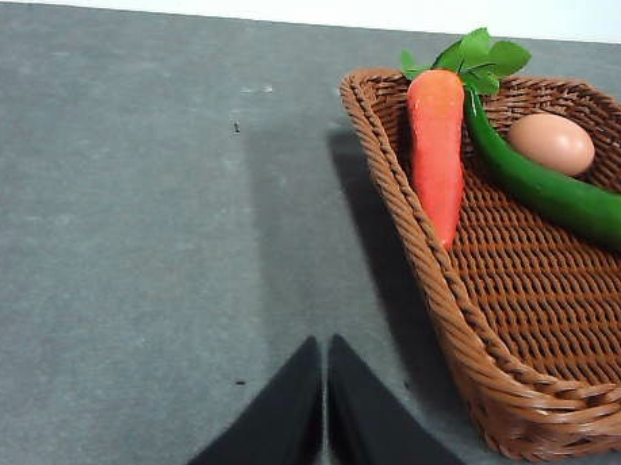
Any glossy green chili pepper in view? Reply YES or NO.

YES.

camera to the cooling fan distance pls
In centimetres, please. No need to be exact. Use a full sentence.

There isn't a cooling fan in this view.

Is the camera closer to point (x=468, y=392) than to point (x=606, y=102)? Reply YES or NO.

YES.

Find the grey speckled table and give the pixel.

(x=85, y=257)

Point (x=253, y=184) is less than 18 centimetres from camera, true? Reply YES or NO.

NO.

